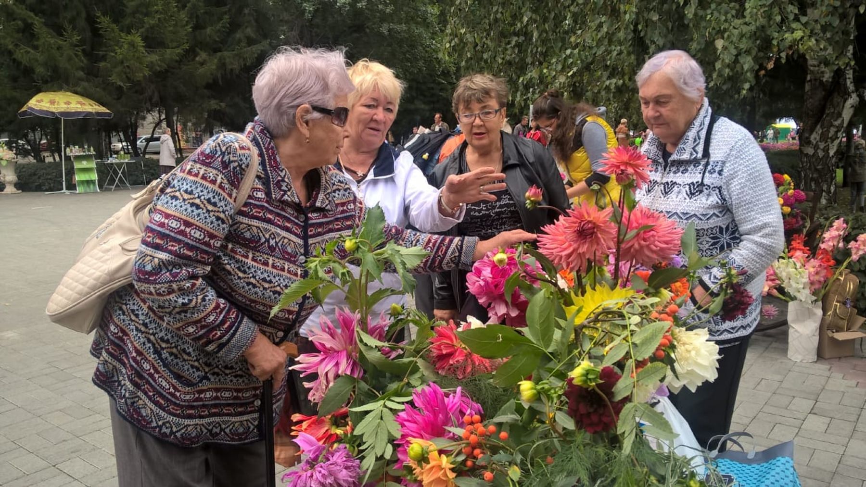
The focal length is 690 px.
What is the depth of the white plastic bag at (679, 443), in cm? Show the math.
Opposite edges: (651, 403), (705, 472)
Actual size ~ 17.9 cm
Size in the image = sqrt((705 - 651)**2 + (472 - 403)**2) = 88 px
Depth = focal length * actual size / size in the image = 690 * 17.9 / 88 = 140.4 cm
